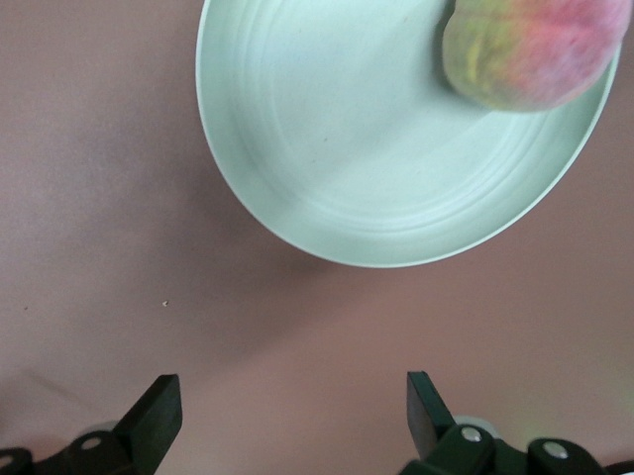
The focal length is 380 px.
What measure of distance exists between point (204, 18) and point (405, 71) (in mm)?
113

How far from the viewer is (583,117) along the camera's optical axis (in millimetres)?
226

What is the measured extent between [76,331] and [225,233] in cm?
18.0

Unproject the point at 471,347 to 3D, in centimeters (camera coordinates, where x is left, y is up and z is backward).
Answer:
(-14.2, -10.2, -35.7)

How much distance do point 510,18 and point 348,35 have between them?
85mm

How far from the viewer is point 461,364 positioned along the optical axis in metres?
0.369

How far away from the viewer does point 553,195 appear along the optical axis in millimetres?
271

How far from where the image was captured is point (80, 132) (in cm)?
24.4

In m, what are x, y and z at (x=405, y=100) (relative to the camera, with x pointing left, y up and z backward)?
(-0.052, 0.084, -0.230)

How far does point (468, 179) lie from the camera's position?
0.843 ft

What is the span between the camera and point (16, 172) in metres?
0.258

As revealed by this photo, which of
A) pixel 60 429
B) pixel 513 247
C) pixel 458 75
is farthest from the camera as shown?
pixel 60 429

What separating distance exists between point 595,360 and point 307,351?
280 mm

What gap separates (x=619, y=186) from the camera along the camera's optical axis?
0.267 m

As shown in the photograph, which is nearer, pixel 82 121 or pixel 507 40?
pixel 507 40

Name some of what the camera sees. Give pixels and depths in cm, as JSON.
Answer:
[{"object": "green plate", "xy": [328, 148], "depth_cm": 24.6}, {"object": "peach", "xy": [530, 48], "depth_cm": 16.1}]

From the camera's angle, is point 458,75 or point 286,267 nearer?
point 458,75

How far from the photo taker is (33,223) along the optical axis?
0.280m
